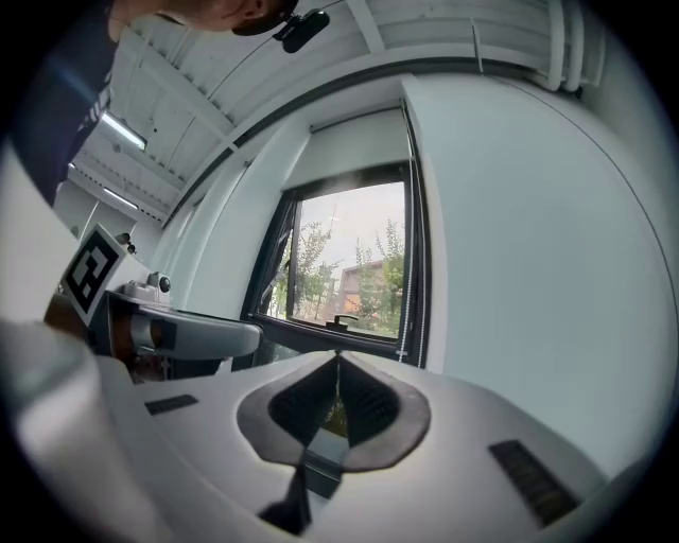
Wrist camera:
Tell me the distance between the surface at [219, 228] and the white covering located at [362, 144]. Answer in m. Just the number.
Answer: 0.818
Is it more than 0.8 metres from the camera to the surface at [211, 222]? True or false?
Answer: True.
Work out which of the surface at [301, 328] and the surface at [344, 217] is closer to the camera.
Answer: surface at [301, 328]
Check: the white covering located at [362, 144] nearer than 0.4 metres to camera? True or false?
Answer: False.
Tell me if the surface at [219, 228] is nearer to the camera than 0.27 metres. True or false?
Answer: False.
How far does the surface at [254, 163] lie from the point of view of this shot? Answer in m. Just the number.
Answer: 0.697
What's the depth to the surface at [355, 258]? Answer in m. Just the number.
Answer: 0.763
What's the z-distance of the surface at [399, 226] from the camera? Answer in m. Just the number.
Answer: 0.692
